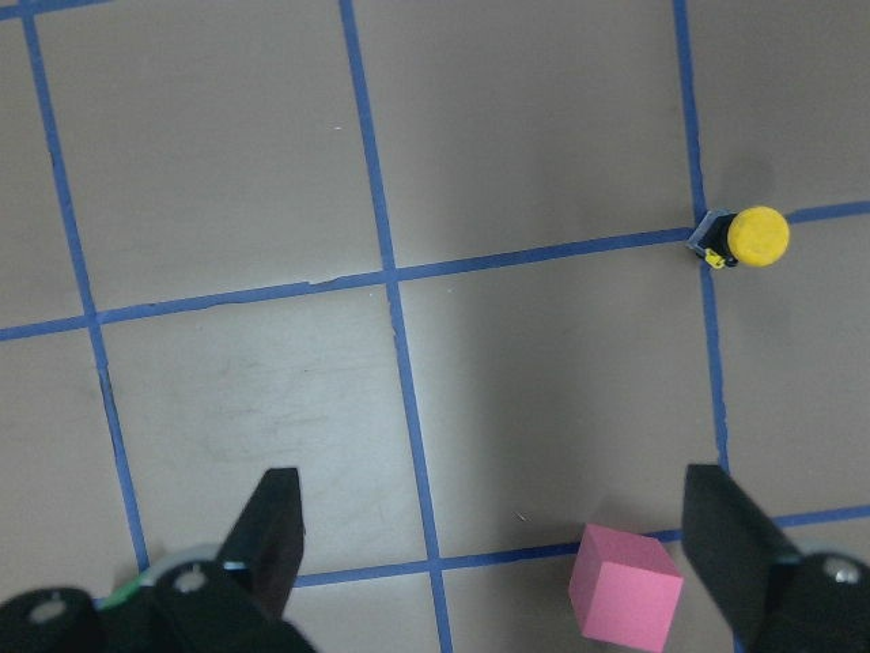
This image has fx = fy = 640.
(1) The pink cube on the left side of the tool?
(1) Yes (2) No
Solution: 2
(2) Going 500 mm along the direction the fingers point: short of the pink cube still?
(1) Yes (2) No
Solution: 2
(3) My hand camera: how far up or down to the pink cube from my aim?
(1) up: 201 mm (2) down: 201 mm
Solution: 2
